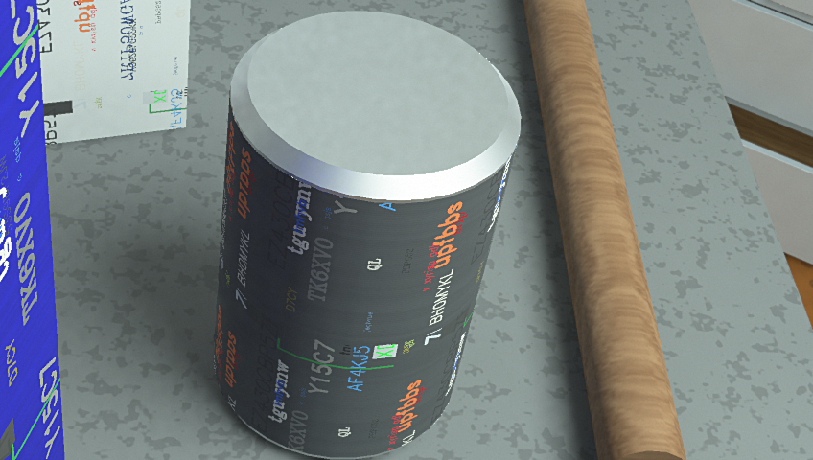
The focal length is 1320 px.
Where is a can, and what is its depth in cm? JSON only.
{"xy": [356, 227], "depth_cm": 31.4}
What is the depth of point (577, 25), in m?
0.516
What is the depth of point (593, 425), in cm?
39.1
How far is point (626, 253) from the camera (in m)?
0.426
